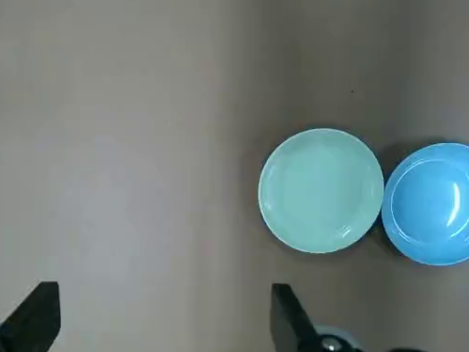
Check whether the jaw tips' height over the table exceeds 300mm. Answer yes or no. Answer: Yes
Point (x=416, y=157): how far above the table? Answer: About 20mm
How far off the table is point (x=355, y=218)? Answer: About 16mm
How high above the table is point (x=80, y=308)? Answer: About 0mm
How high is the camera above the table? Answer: About 600mm
